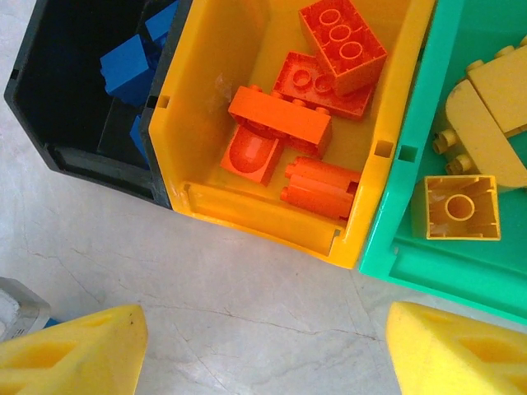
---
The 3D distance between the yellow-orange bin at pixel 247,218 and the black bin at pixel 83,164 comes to 5 inches.
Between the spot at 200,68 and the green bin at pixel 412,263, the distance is 6 inches.
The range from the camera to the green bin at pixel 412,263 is 6 inches.
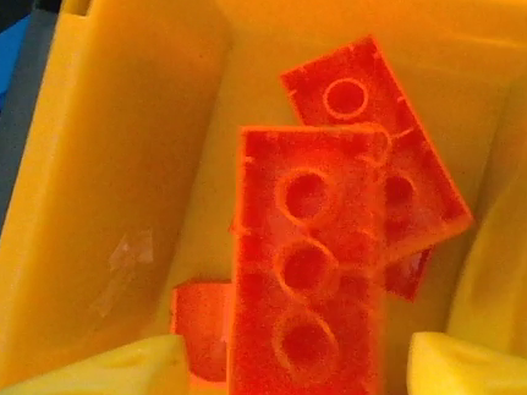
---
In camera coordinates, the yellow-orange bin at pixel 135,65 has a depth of 5 inches.
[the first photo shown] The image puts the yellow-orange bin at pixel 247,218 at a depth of 8 inches.
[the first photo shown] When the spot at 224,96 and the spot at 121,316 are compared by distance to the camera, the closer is the spot at 121,316.
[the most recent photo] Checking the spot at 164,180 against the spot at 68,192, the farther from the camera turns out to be the spot at 164,180.
